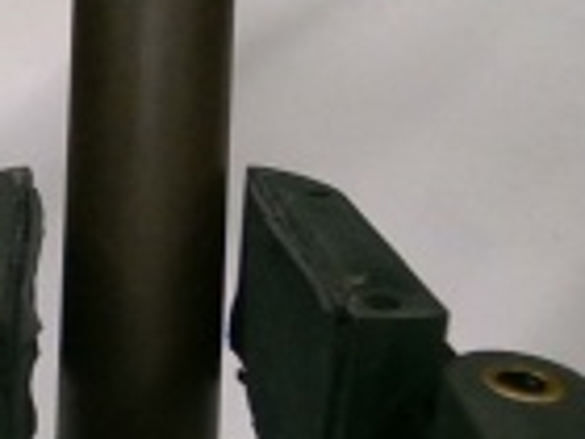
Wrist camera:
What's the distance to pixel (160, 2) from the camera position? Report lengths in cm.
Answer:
9 cm
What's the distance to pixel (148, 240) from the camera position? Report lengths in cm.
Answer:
9 cm
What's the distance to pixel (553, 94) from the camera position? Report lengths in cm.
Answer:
30 cm
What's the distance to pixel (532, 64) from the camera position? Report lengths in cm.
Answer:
31 cm
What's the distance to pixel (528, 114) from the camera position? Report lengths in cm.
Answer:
29 cm
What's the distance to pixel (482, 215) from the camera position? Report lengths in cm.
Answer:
26 cm
